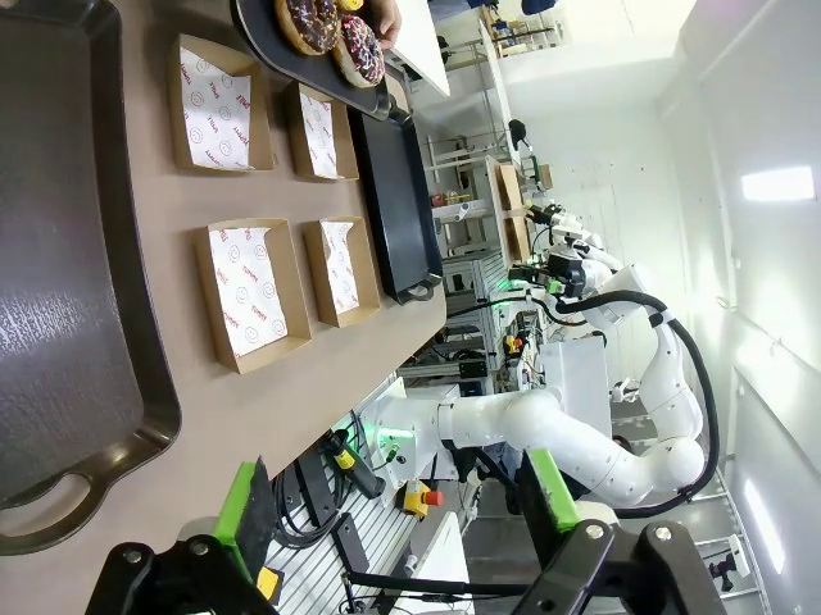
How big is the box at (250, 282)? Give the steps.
Physical size ≈ 15.5 cm
Edge pixels: (238, 221), (267, 363)
Size in the image = √((267 − 238)² + (363 − 221)²) = 145 px
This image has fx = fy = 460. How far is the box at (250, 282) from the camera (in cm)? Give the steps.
Depth = focal length × physical size ÷ size in the image = 460 × 15.5 ÷ 145 = 49.2 cm
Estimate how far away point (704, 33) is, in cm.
254.6
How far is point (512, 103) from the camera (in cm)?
410.2
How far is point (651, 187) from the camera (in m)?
4.106
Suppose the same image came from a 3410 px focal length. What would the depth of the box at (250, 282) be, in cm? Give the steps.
Depth = focal length × physical size ÷ size in the image = 3410 × 15.5 ÷ 145 = 364.5 cm
